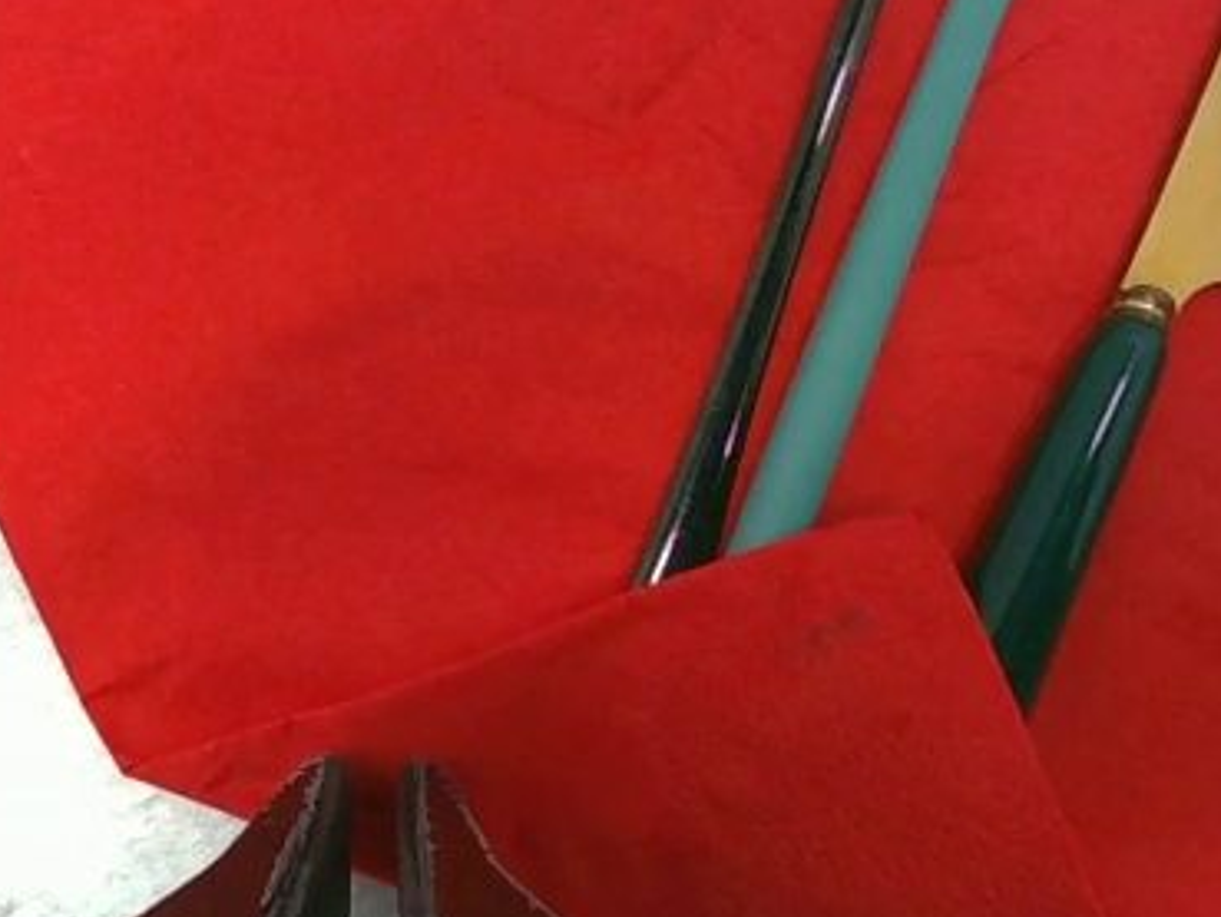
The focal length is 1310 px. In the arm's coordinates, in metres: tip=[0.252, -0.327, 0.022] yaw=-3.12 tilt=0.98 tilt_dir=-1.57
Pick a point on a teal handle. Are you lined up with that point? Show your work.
Teal handle: pixel (898, 193)
Going straight down, the gripper lands at: (379, 786)
Gap right in the image ≈ 0.062 m
Gap up in the image ≈ 0.071 m
Image right, in the arm's axes = (cos(yaw), sin(yaw)) = (cos(-3.12), sin(-3.12)) = (-1.000, -0.022)
Image up, in the arm's axes = (-sin(yaw), cos(yaw)) = (0.022, -1.000)
Move = gap right × image right + gap up × image up = 0.062 × (-1.000, -0.022) + 0.071 × (0.022, -1.000) = (-0.060, -0.072) m
Target = tip + move = (0.252, -0.327) + (-0.060, -0.072) = (0.192, -0.399) m
Distance to move = √((-0.060)² + (-0.072)²) = 0.094 m
Lined up (within 0.02 m)? 0.094 ≥ 0.02, so no
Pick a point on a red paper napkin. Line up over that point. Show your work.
Red paper napkin: pixel (309, 177)
Going straight down, the gripper lands at: (379, 786)
Gap right in the image ≈ -0.009 m
Gap up in the image ≈ 0.072 m
Image right, in the arm's axes = (cos(yaw), sin(yaw)) = (cos(-3.12), sin(-3.12)) = (-1.000, -0.022)
Image up, in the arm's axes = (-sin(yaw), cos(yaw)) = (0.022, -1.000)
Move = gap right × image right + gap up × image up = -0.009 × (-1.000, -0.022) + 0.072 × (0.022, -1.000) = (0.011, -0.072) m
Target = tip + move = (0.252, -0.327) + (0.011, -0.072) = (0.263, -0.399) m
Distance to move = √(0.011² + (-0.072)²) = 0.073 m
Lined up to begin with (within 0.02 m)? 0.073 ≥ 0.02, so no
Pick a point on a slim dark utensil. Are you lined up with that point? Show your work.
Slim dark utensil: pixel (689, 521)
Going straight down, the gripper lands at: (379, 786)
Gap right in the image ≈ 0.036 m
Gap up in the image ≈ 0.031 m
Image right, in the arm's axes = (cos(yaw), sin(yaw)) = (cos(-3.12), sin(-3.12)) = (-1.000, -0.022)
Image up, in the arm's axes = (-sin(yaw), cos(yaw)) = (0.022, -1.000)
Move = gap right × image right + gap up × image up = 0.036 × (-1.000, -0.022) + 0.031 × (0.022, -1.000) = (-0.035, -0.032) m
Target = tip + move = (0.252, -0.327) + (-0.035, -0.032) = (0.217, -0.359) m
Distance to move = √((-0.035)² + (-0.032)²) = 0.047 m
Lined up (within 0.02 m)? 0.047 ≥ 0.02, so no
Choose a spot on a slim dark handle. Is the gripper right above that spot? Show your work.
Slim dark handle: pixel (1030, 574)
Going straight down, the gripper lands at: (379, 786)
Gap right in the image ≈ 0.076 m
Gap up in the image ≈ 0.025 m
Image right, in the arm's axes = (cos(yaw), sin(yaw)) = (cos(-3.12), sin(-3.12)) = (-1.000, -0.022)
Image up, in the arm's axes = (-sin(yaw), cos(yaw)) = (0.022, -1.000)
Move = gap right × image right + gap up × image up = 0.076 × (-1.000, -0.022) + 0.025 × (0.022, -1.000) = (-0.075, -0.027) m
Target = tip + move = (0.252, -0.327) + (-0.075, -0.027) = (0.177, -0.354) m
Distance to move = √((-0.075)² + (-0.027)²) = 0.080 m
Lined up (within 0.02 m)? 0.080 ≥ 0.02, so no
